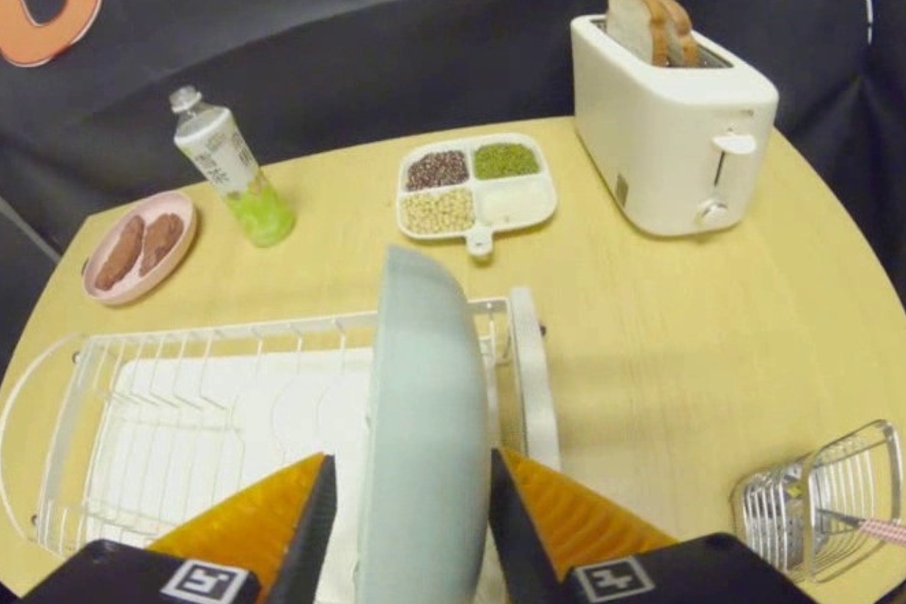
If I poke the toaster on its left side, will it slide toward the centre of the photo? no
Which side of the tilted bottle at (231,166) is the toaster on, right or left? right
Would a gripper entering from the right border of the photo reach the pink dish at (140,247) sooner than one entering from the left border? no
